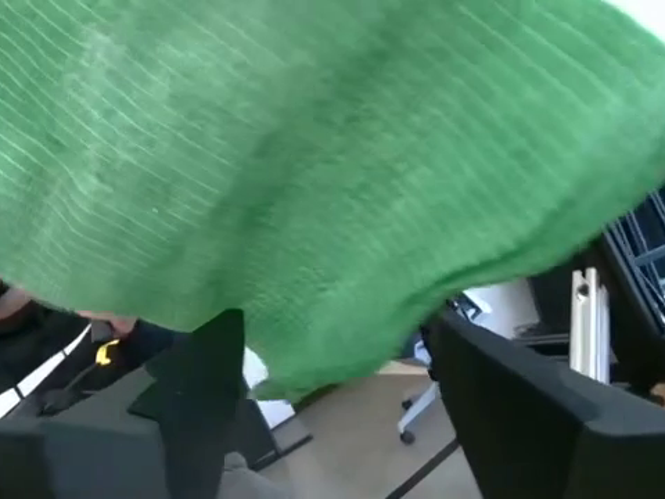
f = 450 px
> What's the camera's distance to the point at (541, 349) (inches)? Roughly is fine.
About 20 in.
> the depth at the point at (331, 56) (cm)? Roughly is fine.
About 9 cm.
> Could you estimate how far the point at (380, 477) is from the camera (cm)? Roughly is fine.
About 187 cm.
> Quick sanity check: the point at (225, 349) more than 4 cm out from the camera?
Yes.
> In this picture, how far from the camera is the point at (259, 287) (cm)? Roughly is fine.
About 11 cm.
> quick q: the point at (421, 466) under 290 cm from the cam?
Yes.
